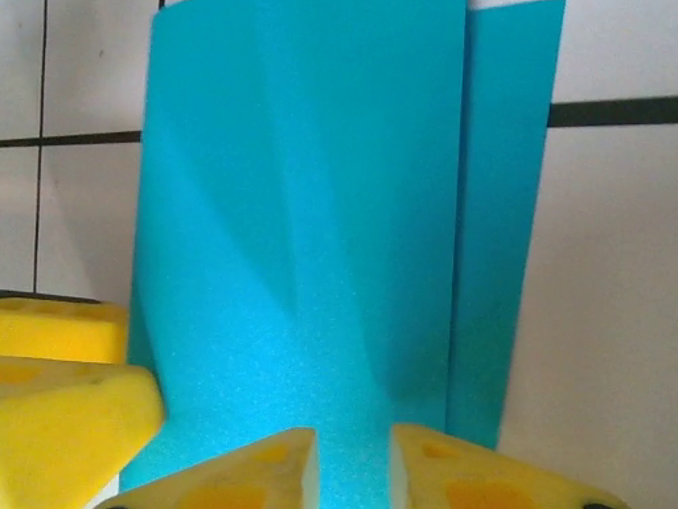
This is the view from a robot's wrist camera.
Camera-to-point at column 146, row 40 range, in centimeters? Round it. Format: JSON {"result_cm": 17}
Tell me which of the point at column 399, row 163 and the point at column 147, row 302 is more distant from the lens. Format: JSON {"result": "point at column 147, row 302"}
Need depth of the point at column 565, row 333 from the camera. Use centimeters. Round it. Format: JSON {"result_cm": 8}
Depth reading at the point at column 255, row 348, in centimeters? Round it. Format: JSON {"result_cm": 12}
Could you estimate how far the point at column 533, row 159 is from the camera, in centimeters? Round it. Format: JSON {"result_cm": 9}
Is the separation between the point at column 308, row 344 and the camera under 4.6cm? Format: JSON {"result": false}
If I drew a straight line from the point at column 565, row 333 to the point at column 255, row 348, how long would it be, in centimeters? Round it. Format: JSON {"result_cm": 6}
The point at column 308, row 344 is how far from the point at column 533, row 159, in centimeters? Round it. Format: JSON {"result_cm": 6}
